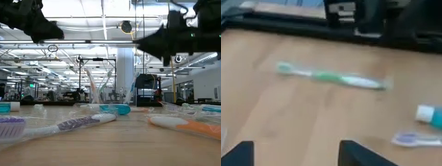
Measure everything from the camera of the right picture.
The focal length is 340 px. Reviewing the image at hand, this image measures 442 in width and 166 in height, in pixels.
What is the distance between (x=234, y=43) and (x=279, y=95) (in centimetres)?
20.3

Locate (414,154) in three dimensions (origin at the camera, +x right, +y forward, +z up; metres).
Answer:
(0.101, 0.449, -0.091)

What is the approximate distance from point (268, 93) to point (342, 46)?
0.221 meters

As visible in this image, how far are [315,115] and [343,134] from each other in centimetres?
5.3

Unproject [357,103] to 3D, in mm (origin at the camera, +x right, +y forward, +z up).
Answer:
(36, 532, -32)

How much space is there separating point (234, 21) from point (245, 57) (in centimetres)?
14.7

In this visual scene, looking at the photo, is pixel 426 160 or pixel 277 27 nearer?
pixel 426 160

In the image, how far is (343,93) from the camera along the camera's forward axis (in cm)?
55.1

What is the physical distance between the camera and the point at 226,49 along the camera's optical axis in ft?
2.103

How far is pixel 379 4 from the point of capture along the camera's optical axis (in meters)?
0.372

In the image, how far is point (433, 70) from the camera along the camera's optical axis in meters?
0.640

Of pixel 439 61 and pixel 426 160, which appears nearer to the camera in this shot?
pixel 426 160

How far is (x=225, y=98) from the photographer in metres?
0.507

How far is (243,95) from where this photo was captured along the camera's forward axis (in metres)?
0.520

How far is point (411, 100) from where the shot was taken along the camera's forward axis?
1.814 feet

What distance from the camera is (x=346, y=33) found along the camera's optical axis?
70.1cm

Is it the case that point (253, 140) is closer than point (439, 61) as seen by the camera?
Yes

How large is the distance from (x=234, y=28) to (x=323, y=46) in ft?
0.671

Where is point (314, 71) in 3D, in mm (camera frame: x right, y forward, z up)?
(-32, 595, 20)

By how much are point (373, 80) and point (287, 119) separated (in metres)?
0.179

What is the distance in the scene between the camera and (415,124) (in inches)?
19.78
